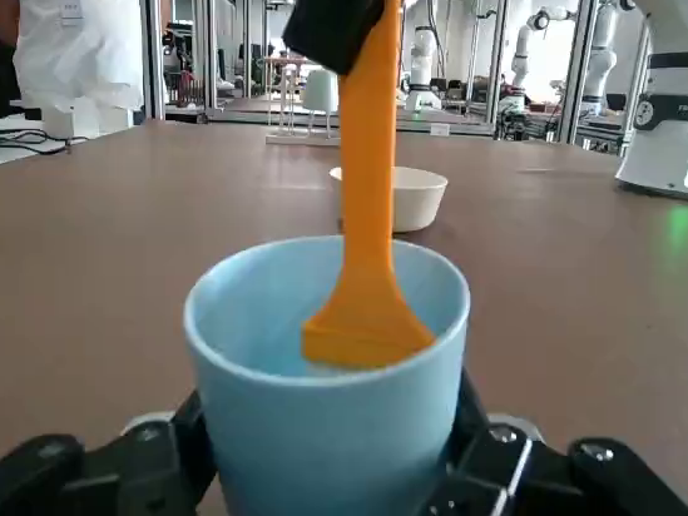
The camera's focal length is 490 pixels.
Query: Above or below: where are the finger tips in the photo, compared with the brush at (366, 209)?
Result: below
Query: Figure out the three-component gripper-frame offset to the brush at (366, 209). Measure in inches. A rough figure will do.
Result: 0 in to the right, 2 in up and 1 in back
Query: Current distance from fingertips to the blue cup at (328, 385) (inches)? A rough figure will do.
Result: 3 in
